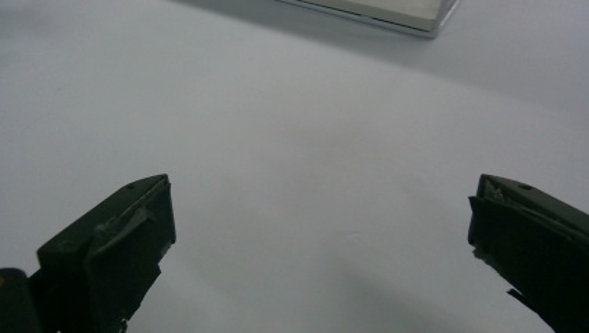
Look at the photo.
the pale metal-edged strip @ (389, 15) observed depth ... 24.4 centimetres
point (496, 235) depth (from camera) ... 7.9 centimetres
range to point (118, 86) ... 24.3 centimetres
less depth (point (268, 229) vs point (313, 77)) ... point (268, 229)
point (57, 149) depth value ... 20.8 centimetres
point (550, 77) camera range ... 20.6 centimetres
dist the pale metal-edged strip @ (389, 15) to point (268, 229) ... 19.9 centimetres
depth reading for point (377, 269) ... 14.3 centimetres
